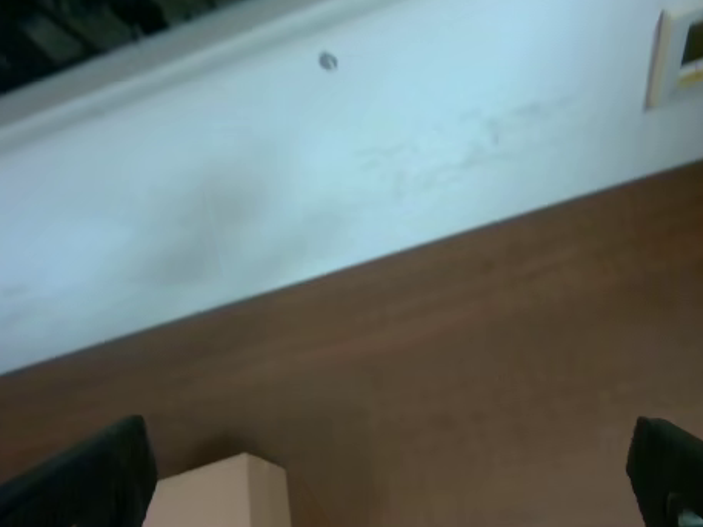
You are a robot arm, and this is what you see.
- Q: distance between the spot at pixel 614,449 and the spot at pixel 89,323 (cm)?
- around 76.3 cm
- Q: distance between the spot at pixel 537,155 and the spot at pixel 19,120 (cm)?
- around 58.7 cm
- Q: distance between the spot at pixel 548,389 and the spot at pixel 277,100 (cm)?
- around 45.0 cm
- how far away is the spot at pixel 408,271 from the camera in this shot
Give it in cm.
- around 73.0 cm
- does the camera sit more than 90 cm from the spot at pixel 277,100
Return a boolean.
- false
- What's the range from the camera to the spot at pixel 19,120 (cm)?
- around 52.4 cm
